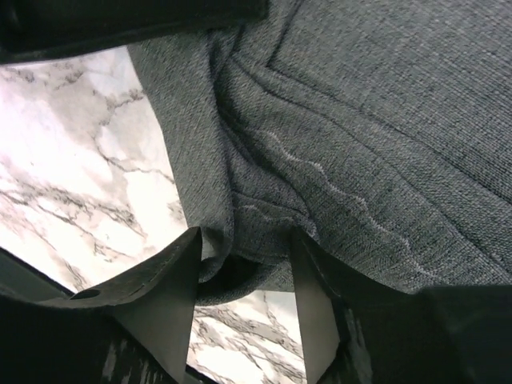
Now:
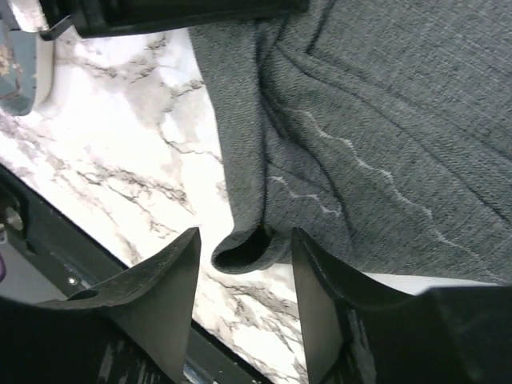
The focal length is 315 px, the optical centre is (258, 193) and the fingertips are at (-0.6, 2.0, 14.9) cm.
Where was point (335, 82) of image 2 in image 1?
[302, 101]
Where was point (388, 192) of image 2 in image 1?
[362, 219]
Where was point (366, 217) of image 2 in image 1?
[339, 240]
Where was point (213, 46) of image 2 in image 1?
[156, 57]
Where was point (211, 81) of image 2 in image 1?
[157, 100]
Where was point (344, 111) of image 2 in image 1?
[313, 134]
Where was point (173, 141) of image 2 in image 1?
[113, 157]
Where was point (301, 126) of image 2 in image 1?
[265, 148]
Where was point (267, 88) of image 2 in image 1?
[224, 107]
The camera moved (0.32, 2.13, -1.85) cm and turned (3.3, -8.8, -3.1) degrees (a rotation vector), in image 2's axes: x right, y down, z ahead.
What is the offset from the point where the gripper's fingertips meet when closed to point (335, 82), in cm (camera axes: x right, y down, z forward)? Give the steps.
Match in image 1: (302, 101)
Lens distortion: small
With the camera's turn undone = (302, 101) rotated by (-3.3, 8.8, 3.1) degrees = (356, 121)
Disparity in y = 121 - 82 = 39 px
Pixels from centre = 121 - 193 = -72 px
Depth = (focal length * move down - pixels from centre * move ahead) / disparity = (315 * 2.13 - (-72) * (-1.85)) / 39 = (670.95 - 133.2) / 39 = 537.75 / 39 = 13.8 cm
Right of the camera = (x - centre x) * depth / focal length = (335 - 258) * 13.8 / 315 = 3.4 cm
Down from the camera = (y - centre y) * depth / focal length = (82 - 193) * 13.8 / 315 = -4.9 cm
From the fingertips = (right, down, depth) - fingertips = (3.4, -4.9, 13.8) - (-0.6, 2.0, 14.9) = (4.0, -6.9, -1.1) cm
Between the fingers? no
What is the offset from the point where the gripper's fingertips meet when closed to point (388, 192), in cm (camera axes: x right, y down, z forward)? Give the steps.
Match in image 1: (362, 219)
Lens distortion: small
With the camera's turn undone = (362, 219) rotated by (-3.3, 8.8, 3.1) degrees = (418, 247)
Disparity in y = 247 - 192 = 55 px
Pixels from centre = 247 - 193 = 54 px
Depth = (focal length * move down - pixels from centre * move ahead) / disparity = (315 * 2.13 - 54 * (-1.85)) / 55 = (670.95 - (-99.9)) / 55 = 770.85 / 55 = 14.0 cm
Right of the camera = (x - centre x) * depth / focal length = (388 - 258) * 14.0 / 315 = 5.8 cm
Down from the camera = (y - centre y) * depth / focal length = (192 - 193) * 14.0 / 315 = 0.0 cm
From the fingertips = (right, down, depth) - fingertips = (5.8, 0.0, 14.0) - (-0.6, 2.0, 14.9) = (6.4, -2.0, -0.9) cm
Between the fingers? no
